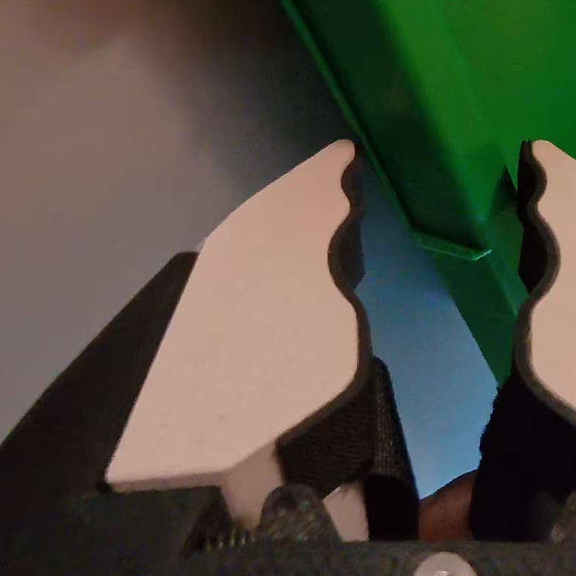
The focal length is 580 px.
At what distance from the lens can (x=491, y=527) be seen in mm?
138

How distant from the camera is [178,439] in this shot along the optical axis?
0.247 feet

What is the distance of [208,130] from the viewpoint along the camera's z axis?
138 mm

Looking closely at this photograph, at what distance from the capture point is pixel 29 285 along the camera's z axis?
13.1cm

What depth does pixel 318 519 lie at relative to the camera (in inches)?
2.52

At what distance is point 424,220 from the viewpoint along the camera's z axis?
131 millimetres

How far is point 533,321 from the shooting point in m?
0.077

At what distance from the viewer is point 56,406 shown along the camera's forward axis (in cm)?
8.2

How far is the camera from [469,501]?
0.149m
